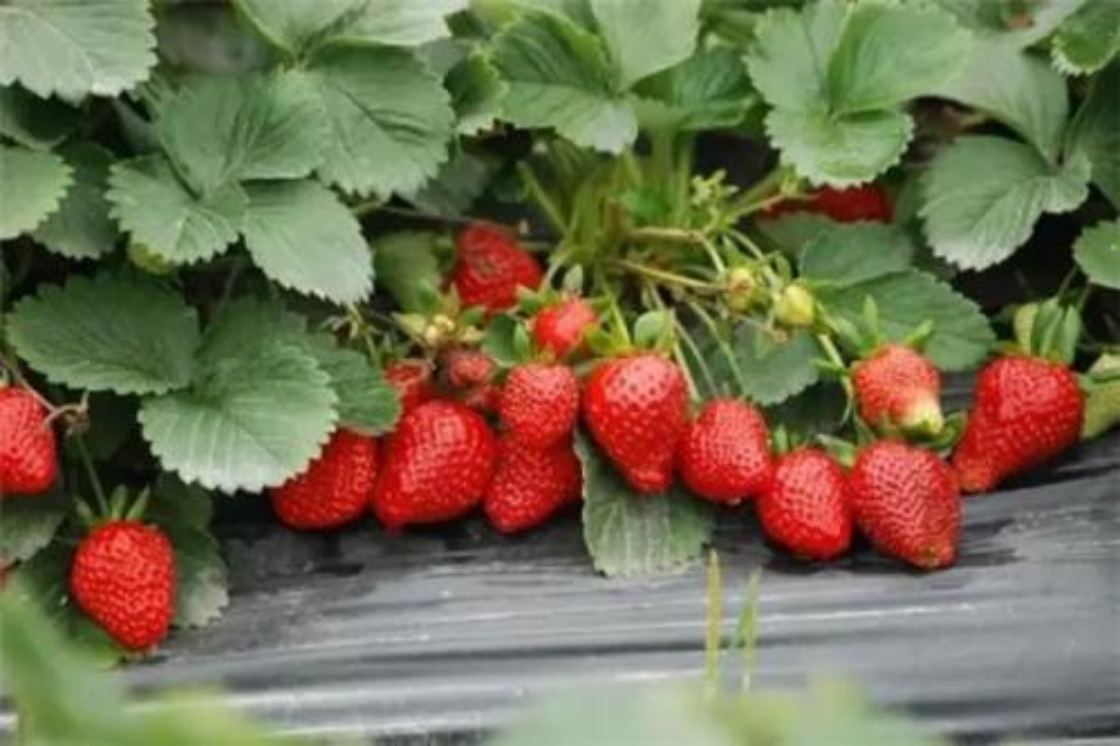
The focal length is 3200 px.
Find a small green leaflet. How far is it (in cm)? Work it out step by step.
Location: (245, 420)
Edge pixels: (153, 449), (332, 393)
Size in pixels = √((332 - 153)² + (449 - 393)²) = 188 px
Physical size ≈ 5.3 cm
Depth = focal length × physical size / size in pixels = 3200 × 5.3 / 188 = 90.2 cm
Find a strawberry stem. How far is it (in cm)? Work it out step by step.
Location: (92, 476)
Edge pixels: (77, 435), (106, 514)
Size in pixels = √((106 - 77)² + (514 - 435)²) = 84 px
Physical size ≈ 2.4 cm
Depth = focal length × physical size / size in pixels = 3200 × 2.4 / 84 = 91.4 cm
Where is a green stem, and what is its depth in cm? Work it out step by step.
Location: (666, 276)
Edge pixels: (612, 263), (717, 290)
Size in pixels = √((717 - 612)² + (290 - 263)²) = 108 px
Physical size ≈ 3.3 cm
Depth = focal length × physical size / size in pixels = 3200 × 3.3 / 108 = 97.8 cm
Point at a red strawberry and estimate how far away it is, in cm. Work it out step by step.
Location: (637, 417)
Edge pixels: (628, 357), (650, 491)
Size in pixels = √((650 - 628)² + (491 - 357)²) = 136 px
Physical size ≈ 3.9 cm
Depth = focal length × physical size / size in pixels = 3200 × 3.9 / 136 = 91.8 cm
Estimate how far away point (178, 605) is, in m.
0.91
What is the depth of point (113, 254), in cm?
93.8
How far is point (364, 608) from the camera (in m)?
0.91
